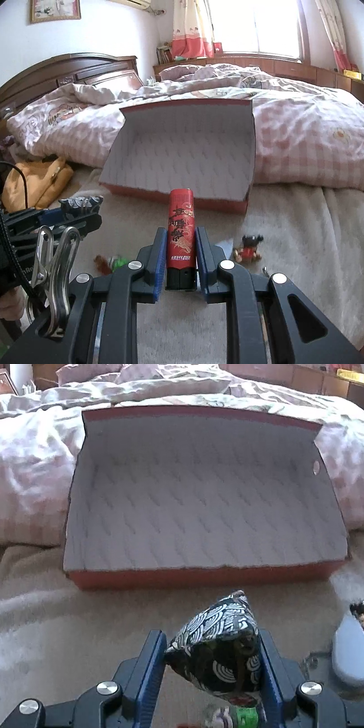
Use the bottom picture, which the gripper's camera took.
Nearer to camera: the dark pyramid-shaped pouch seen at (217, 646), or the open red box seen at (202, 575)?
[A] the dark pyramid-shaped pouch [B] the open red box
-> [A]
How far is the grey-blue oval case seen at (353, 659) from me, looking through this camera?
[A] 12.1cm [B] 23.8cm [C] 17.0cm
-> [C]
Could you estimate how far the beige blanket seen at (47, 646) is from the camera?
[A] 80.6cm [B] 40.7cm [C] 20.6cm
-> [C]
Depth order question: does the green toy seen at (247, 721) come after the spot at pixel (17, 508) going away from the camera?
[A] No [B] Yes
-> [A]
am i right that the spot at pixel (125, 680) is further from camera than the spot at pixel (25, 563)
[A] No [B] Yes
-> [A]
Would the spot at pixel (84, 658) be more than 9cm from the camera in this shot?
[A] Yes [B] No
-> [A]
